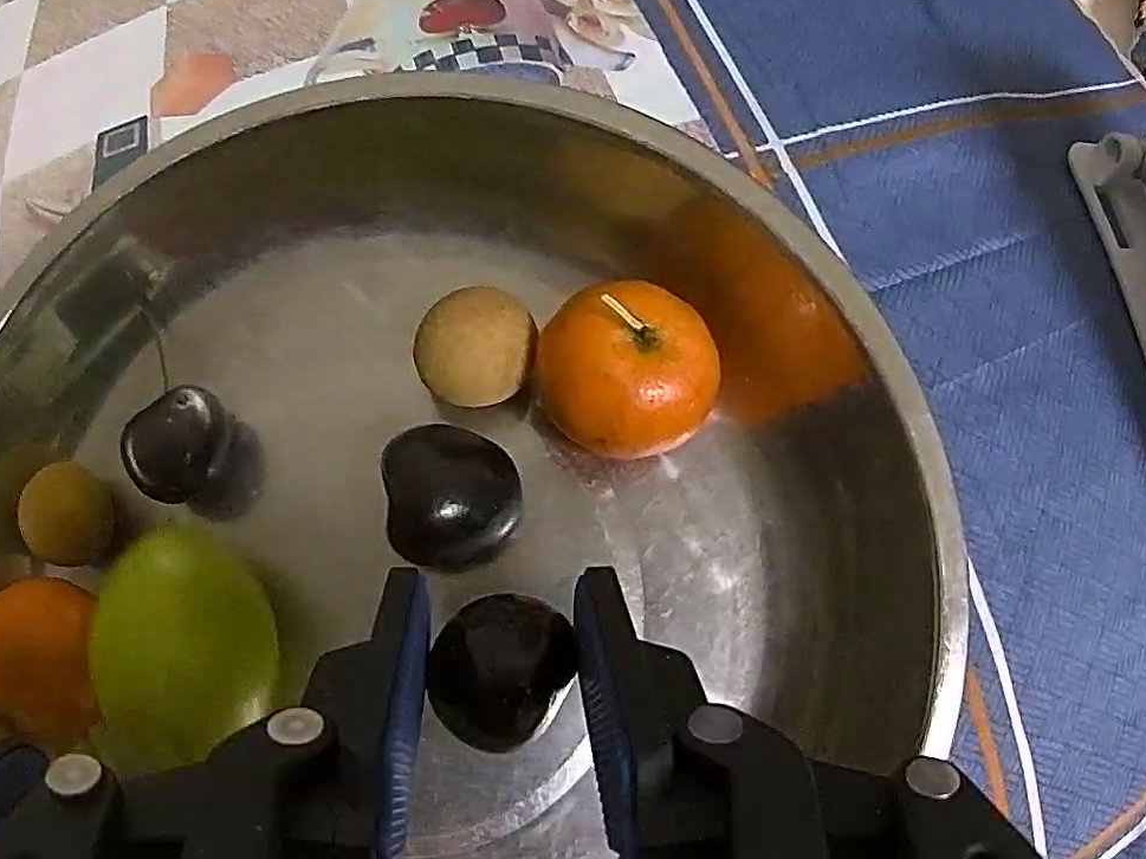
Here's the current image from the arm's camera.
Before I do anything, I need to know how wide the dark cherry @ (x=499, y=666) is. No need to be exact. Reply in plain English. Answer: My estimate is 2 cm.
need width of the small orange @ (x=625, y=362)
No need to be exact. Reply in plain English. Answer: Something like 4 cm.
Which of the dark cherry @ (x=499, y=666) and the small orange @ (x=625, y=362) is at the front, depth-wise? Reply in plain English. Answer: Should be the dark cherry.
